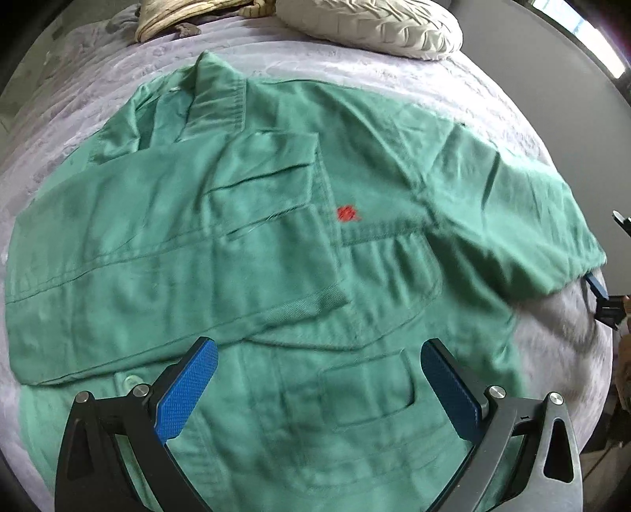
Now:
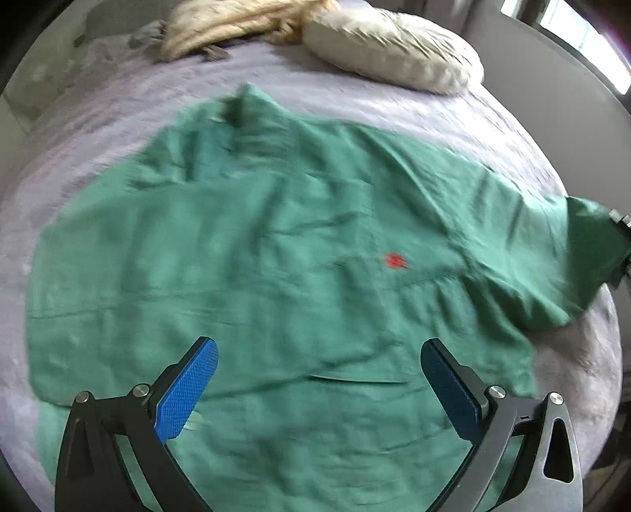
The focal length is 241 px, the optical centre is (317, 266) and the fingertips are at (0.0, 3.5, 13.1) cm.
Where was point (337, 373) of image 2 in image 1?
[279, 336]
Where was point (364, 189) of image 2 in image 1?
[312, 139]
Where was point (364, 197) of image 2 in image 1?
[311, 147]
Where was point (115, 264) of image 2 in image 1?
[76, 236]
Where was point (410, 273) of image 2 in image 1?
[363, 226]
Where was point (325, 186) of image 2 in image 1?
[272, 139]
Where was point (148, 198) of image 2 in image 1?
[105, 169]
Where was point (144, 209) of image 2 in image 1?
[101, 180]
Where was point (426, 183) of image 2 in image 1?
[385, 134]
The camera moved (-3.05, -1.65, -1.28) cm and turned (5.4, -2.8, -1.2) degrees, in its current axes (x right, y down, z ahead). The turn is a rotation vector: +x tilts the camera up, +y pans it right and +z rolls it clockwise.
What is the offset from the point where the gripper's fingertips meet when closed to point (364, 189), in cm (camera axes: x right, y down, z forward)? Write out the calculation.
In image 1: (312, 139)
Lens distortion: too large to triangulate
Depth by eye ≈ 18.4 cm
Right of the camera ≈ 3.8 cm
Down from the camera ≈ -6.2 cm
From the fingertips = (right, down, depth) - fingertips = (3.8, -6.2, 18.4) - (0.0, 3.5, 13.1) = (3.8, -9.7, 5.3) cm
If I closed now, would that point be between the fingertips? no
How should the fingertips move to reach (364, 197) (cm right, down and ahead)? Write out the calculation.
In image 1: (311, 147)
Lens distortion: small
With the camera's turn undone = (311, 147) rotated by (-5.4, 2.8, 1.2) degrees = (325, 174)
Disparity in x = 325 - 364 = -39 px
Pixels from centre = 325 - 317 = 8 px
Depth = (focal length * move right - pixels from centre * move ahead) / disparity = (241 * (-3.05) - 8 * (-1.28)) / (-39) = (-735.05 - (-10.24)) / (-39) = -724.81 / (-39) = 18.6 cm
Right of the camera ≈ 3.8 cm
Down from the camera ≈ -5.5 cm
From the fingertips = (right, down, depth) - fingertips = (3.8, -5.5, 18.6) - (0.0, 3.5, 13.1) = (3.8, -9.0, 5.5) cm
If I closed now, would that point be between the fingertips? no
